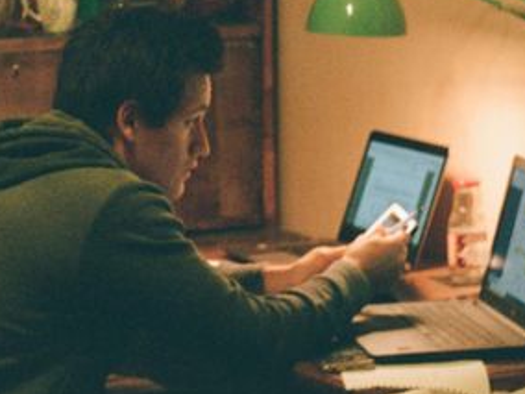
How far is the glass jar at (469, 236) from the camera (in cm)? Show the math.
Edge pixels: (467, 178), (467, 282)
Physical size ≈ 20.1 cm
Size in pixels = 282 - 178 = 104 px
Focal length ≈ 1920 px
Distance from the camera = focal length × physical size / size in pixels = 1920 × 20.1 / 104 = 371.1 cm
